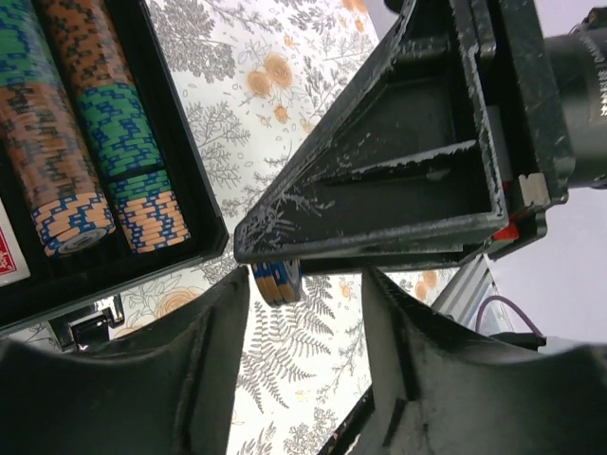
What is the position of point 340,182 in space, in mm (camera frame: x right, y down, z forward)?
(10, -15, 118)

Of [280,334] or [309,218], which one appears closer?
[309,218]

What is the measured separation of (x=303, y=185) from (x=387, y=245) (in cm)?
3.3

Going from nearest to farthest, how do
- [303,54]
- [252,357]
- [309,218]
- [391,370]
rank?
[391,370], [309,218], [252,357], [303,54]

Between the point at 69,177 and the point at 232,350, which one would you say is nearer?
the point at 232,350

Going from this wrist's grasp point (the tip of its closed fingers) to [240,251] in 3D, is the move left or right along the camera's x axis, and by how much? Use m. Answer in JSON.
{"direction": "left", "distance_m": 0.020}

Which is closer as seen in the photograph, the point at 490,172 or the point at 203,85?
the point at 490,172

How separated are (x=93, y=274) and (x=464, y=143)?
207 mm

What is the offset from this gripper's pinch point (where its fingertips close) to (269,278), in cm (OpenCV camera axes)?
(-1.2, -0.2, -2.0)

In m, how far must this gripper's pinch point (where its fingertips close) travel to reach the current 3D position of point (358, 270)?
0.03

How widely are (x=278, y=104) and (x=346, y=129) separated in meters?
0.31

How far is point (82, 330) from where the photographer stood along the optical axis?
203mm

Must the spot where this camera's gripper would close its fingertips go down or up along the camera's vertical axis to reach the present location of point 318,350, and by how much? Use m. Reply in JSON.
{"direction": "down", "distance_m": 0.103}

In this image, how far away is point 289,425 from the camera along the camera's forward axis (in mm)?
330

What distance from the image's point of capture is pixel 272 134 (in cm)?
39.4

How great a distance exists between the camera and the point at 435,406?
0.06 meters

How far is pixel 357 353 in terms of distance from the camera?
0.41 m

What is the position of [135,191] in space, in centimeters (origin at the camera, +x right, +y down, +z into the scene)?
(-11.1, -2.4, 23.6)

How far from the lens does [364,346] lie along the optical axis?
1.384 feet

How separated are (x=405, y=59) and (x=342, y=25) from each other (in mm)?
495

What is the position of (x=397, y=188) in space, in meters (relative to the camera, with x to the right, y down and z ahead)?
(0.027, -0.012, 0.114)

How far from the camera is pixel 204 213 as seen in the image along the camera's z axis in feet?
0.88

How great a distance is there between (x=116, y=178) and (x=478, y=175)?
0.22m

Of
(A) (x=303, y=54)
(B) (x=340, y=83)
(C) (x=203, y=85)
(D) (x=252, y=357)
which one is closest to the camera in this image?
(D) (x=252, y=357)

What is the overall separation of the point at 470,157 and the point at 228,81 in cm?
31.7

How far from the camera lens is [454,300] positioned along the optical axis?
23.24 inches

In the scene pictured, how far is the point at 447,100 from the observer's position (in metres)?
0.12
